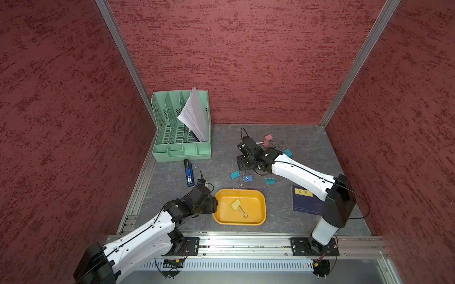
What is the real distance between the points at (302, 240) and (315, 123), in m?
0.819
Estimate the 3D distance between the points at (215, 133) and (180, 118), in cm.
34.0
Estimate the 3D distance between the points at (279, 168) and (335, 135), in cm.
79.7
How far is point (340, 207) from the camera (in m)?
0.444
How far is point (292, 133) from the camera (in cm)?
119.2
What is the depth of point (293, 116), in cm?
121.2
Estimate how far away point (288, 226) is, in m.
0.818
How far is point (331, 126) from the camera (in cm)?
116.7
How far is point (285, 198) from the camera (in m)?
0.896
